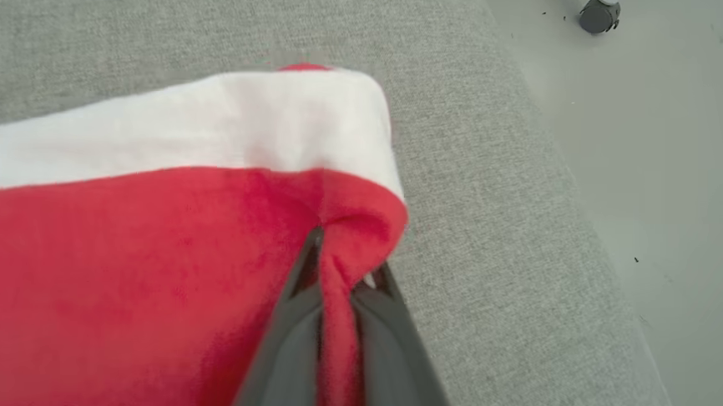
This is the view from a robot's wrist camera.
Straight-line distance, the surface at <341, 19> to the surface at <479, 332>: 5 in.
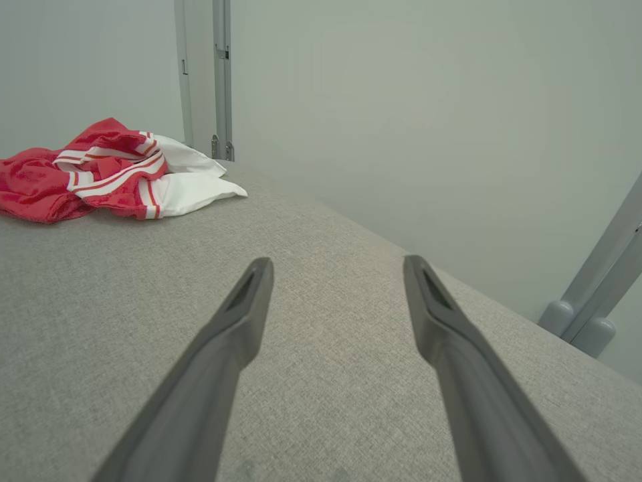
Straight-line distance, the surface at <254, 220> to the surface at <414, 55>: 15 in.
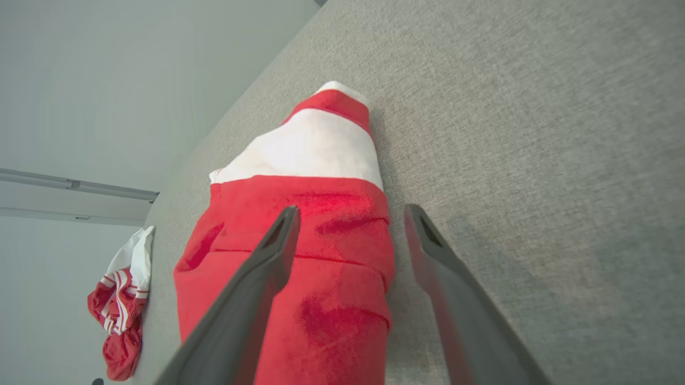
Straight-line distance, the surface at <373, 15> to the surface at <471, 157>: 5 in.
